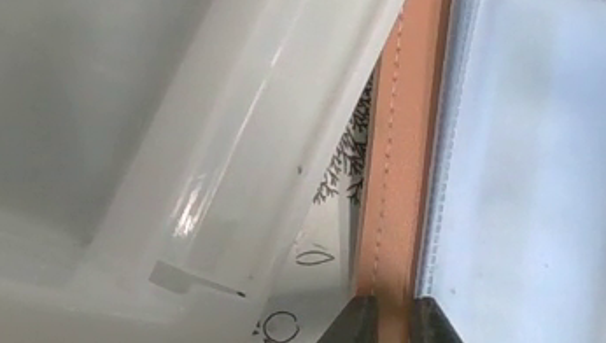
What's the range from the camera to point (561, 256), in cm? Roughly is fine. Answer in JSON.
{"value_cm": 15}
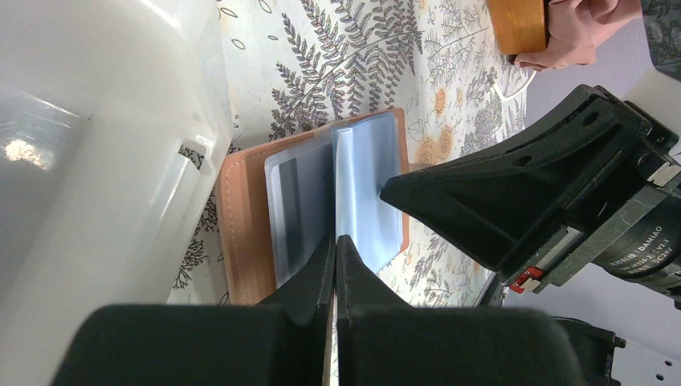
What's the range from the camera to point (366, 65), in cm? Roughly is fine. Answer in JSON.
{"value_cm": 20}
